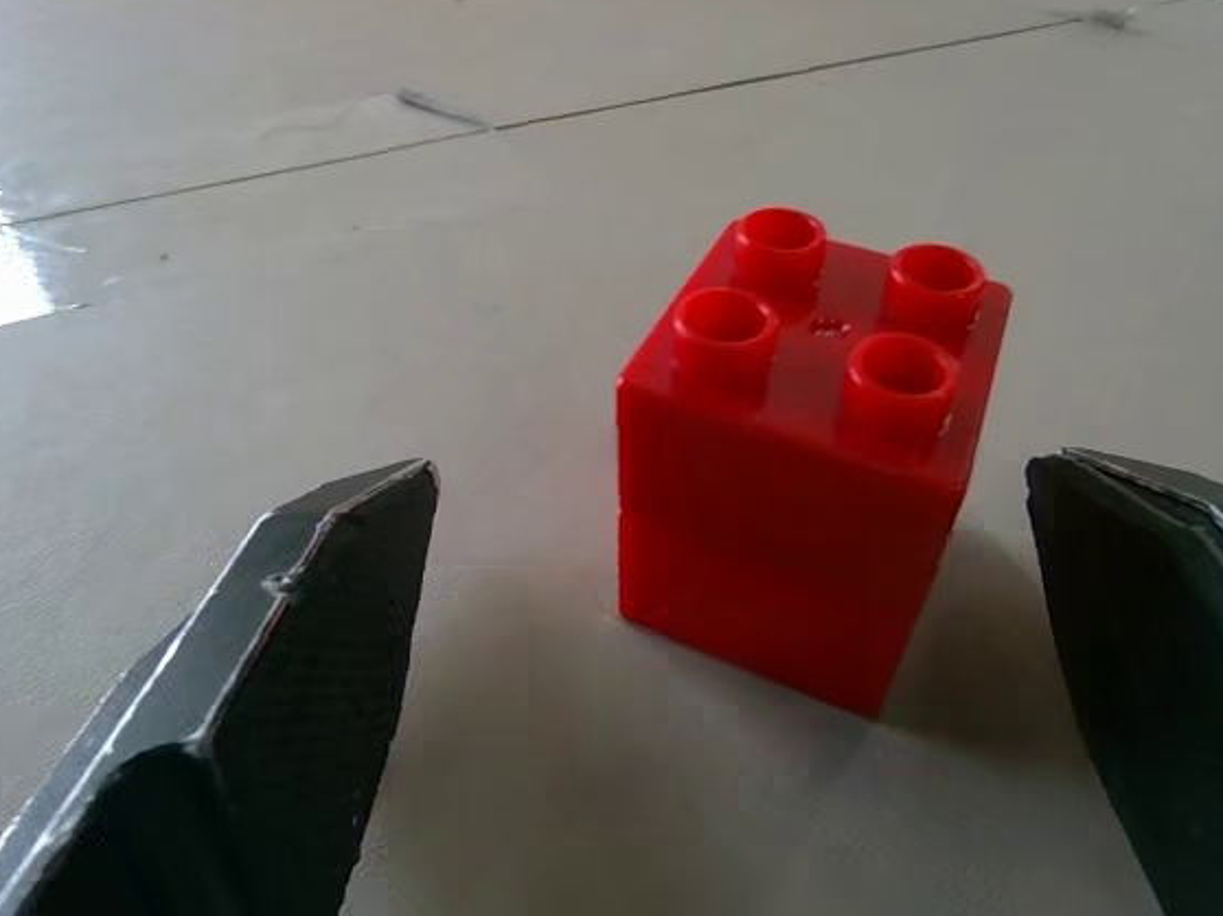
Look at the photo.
Width of the red cube @ (812, 459) please. In metres, please. Use a full sentence. -> In reality, the red cube @ (812, 459) is 0.033 m wide.
Report the longest visible dimension of the red cube @ (812, 459). In metres, please. Use a full sentence. -> The overall length of the red cube @ (812, 459) works out to 0.050 m.
Work out how far the red cube @ (812, 459) is from the camera's viewpoint. In metres, please. Use a full sentence. -> The red cube @ (812, 459) appears at a camera distance of 0.079 m.
